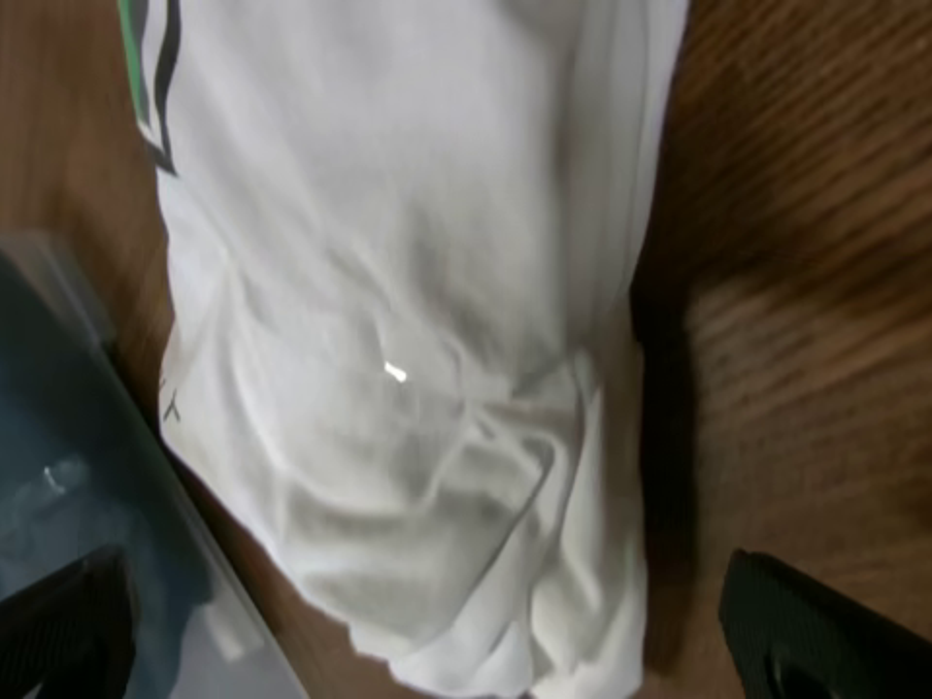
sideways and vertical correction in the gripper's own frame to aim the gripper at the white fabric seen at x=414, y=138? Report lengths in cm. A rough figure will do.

Left: 1 cm; up: 6 cm

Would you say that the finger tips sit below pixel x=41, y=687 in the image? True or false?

False

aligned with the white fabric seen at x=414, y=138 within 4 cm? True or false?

False

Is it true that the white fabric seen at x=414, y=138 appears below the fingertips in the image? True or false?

False

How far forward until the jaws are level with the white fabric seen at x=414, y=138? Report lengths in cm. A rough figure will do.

4 cm

